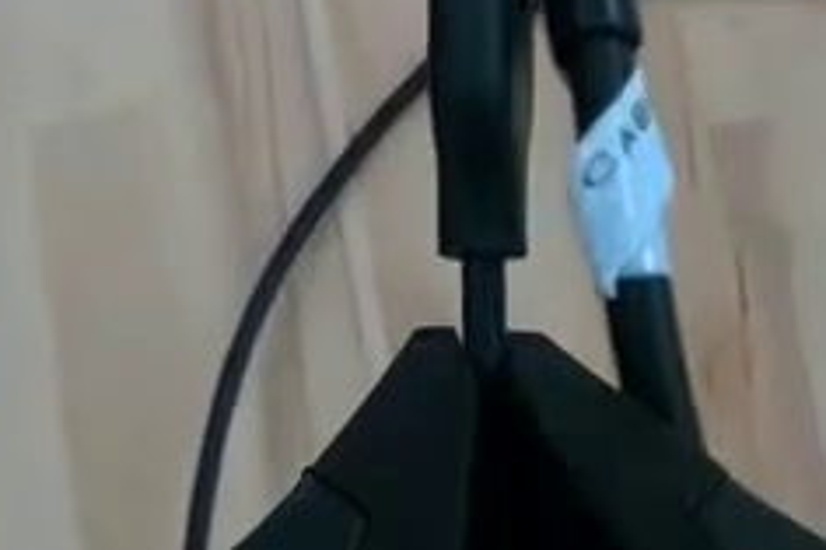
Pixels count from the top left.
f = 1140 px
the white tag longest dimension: 0.5 inches
